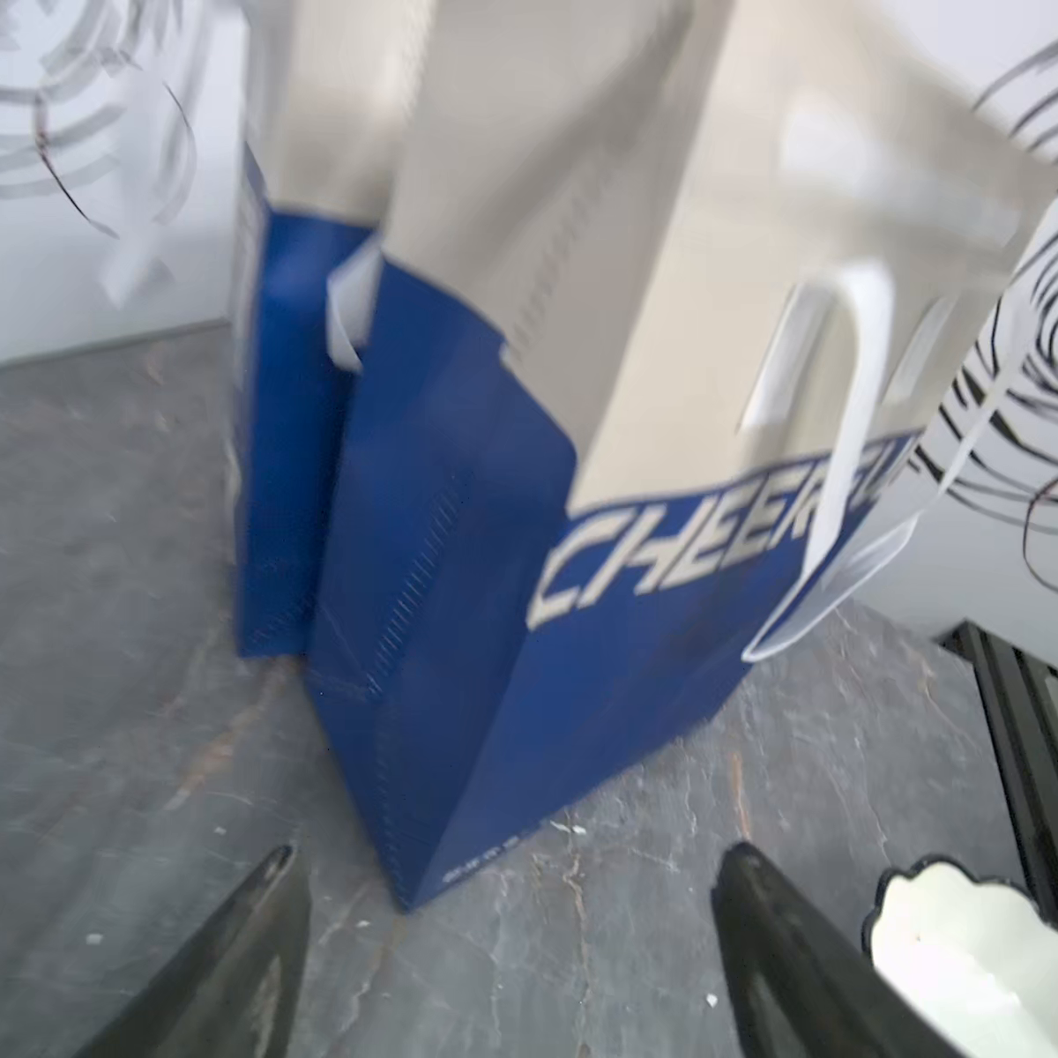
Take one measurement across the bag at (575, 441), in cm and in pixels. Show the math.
Actual size: about 18.9 cm
Endpoints: (357, 392), (868, 508)
Size in pixels = sqrt((868 - 357)^2 + (508 - 392)^2) = 524 px
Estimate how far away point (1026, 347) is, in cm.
44.0
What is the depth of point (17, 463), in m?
0.345
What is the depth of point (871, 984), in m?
0.065
